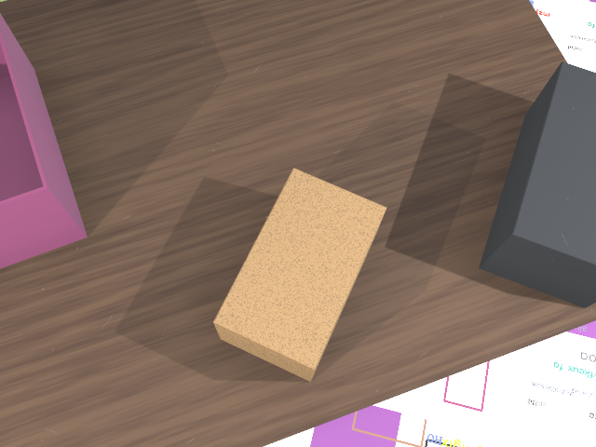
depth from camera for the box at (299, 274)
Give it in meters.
0.410
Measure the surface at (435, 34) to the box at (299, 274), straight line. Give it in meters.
0.273
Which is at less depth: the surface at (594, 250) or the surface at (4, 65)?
surface at (594, 250)
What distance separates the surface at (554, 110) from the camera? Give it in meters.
0.441
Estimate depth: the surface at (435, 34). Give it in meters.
0.554
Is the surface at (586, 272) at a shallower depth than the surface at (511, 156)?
yes
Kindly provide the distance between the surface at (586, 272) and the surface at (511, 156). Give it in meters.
0.131
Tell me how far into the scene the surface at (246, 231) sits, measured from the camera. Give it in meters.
0.481
